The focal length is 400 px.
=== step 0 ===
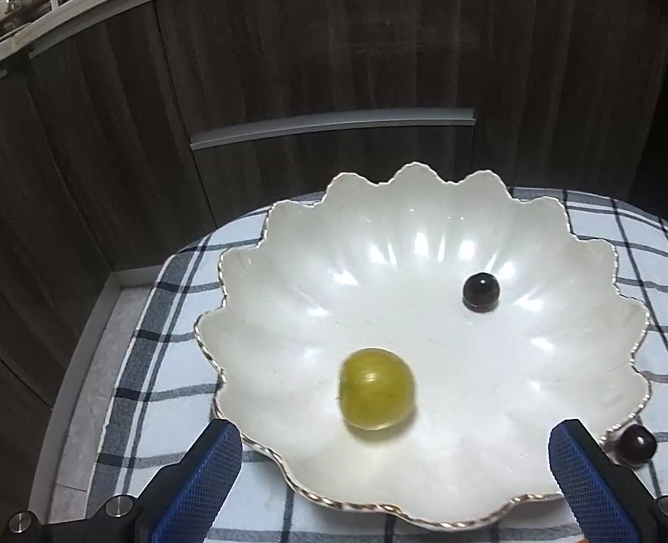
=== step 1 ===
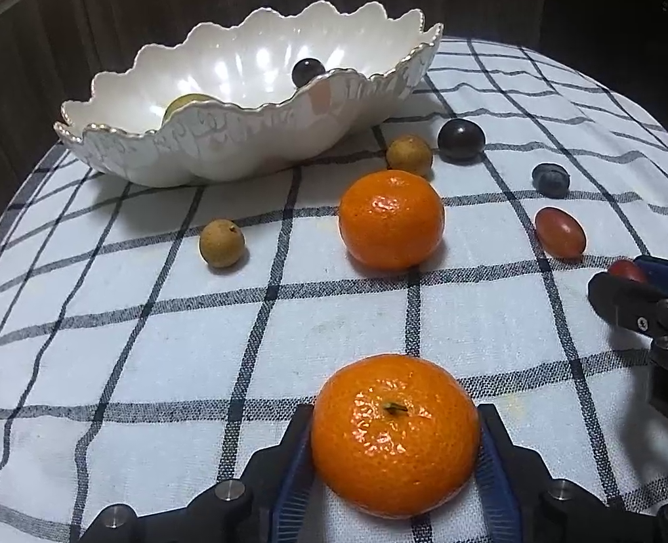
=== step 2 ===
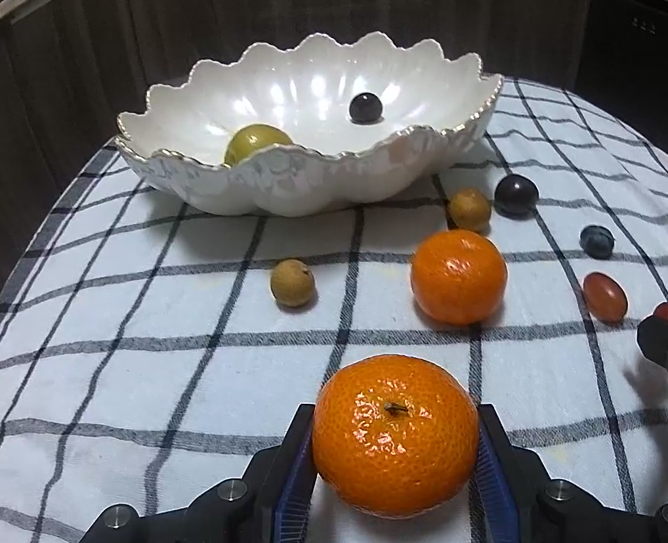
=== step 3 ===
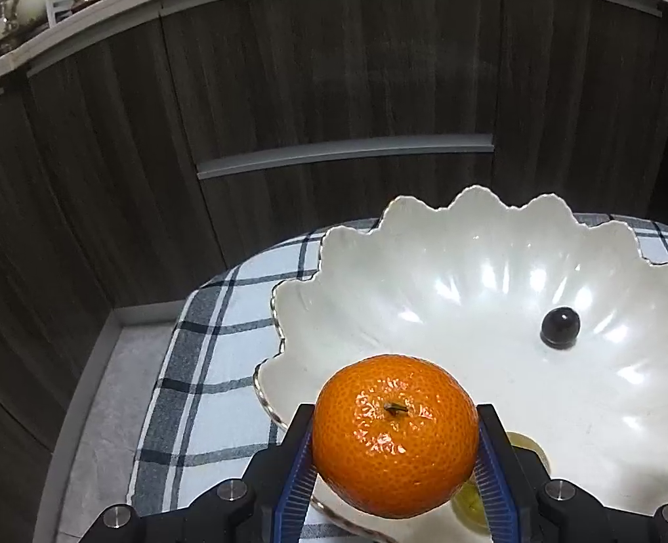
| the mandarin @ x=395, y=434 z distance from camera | 0.085 m |
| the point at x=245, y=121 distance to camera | 0.709 m |
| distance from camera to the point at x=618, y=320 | 0.239 m |
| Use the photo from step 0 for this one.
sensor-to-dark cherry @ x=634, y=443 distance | 0.181 m |
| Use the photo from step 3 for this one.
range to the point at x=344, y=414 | 0.091 m |
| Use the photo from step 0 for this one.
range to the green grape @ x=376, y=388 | 0.211 m |
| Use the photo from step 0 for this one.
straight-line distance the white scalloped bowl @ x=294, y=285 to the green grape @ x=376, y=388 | 0.124 m |
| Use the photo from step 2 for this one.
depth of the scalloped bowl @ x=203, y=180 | 0.194 m |
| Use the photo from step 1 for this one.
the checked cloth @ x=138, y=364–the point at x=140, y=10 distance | 0.850 m |
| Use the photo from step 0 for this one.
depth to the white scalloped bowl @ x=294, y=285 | 0.309 m |
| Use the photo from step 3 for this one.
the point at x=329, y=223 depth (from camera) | 0.845 m |
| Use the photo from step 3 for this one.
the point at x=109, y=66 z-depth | 0.619 m |
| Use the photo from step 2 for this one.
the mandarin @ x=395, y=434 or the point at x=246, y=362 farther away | The point at x=246, y=362 |
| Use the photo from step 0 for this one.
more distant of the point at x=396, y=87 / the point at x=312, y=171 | The point at x=312, y=171 |
